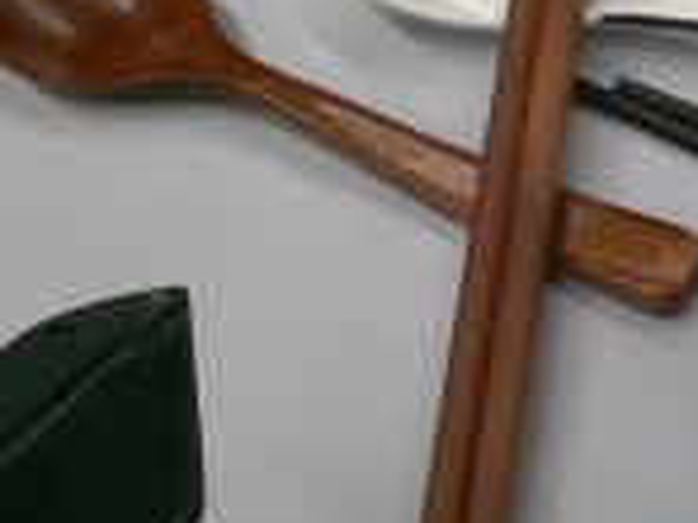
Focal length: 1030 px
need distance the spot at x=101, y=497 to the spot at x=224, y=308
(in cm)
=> 11.3 centimeters
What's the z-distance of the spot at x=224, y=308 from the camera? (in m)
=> 0.188 meters
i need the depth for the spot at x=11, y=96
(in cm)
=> 24.5 centimeters
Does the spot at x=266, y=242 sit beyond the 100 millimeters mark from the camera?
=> yes
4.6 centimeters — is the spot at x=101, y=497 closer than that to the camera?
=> no
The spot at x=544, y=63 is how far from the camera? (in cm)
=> 18.4 centimeters
